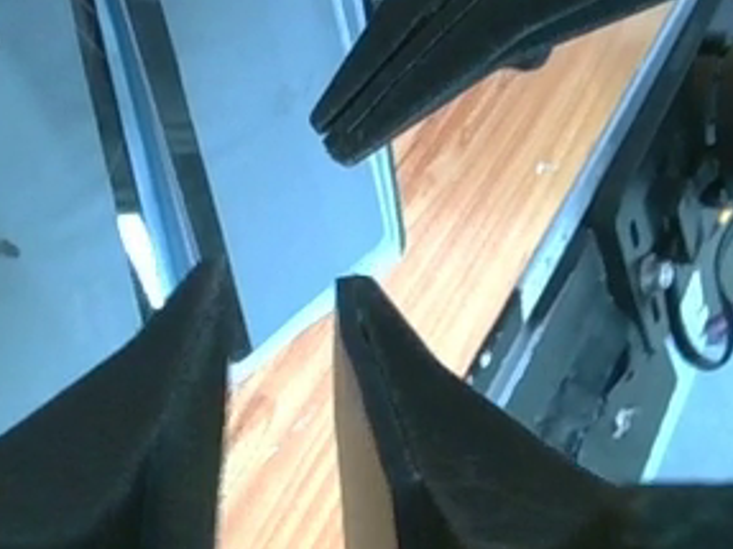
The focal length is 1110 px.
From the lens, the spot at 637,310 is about 391 millimetres away.
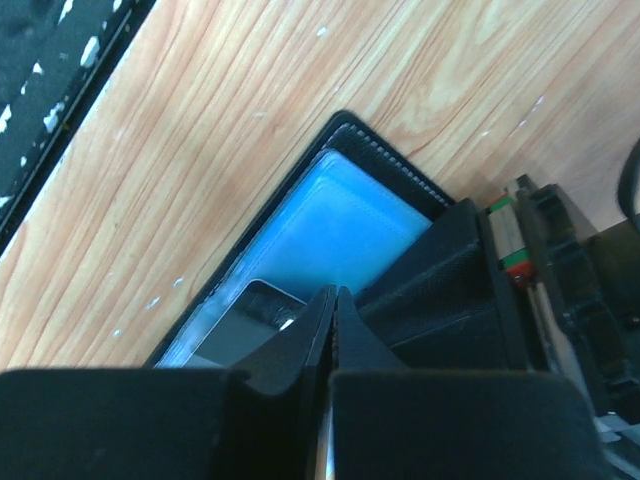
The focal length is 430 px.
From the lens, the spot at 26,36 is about 110 millimetres away.
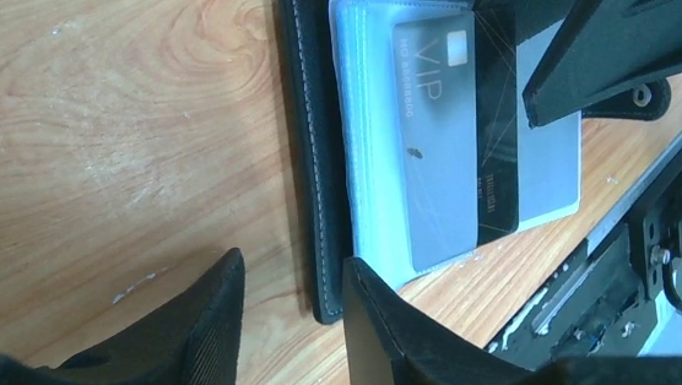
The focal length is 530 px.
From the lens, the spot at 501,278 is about 250 millimetres away.
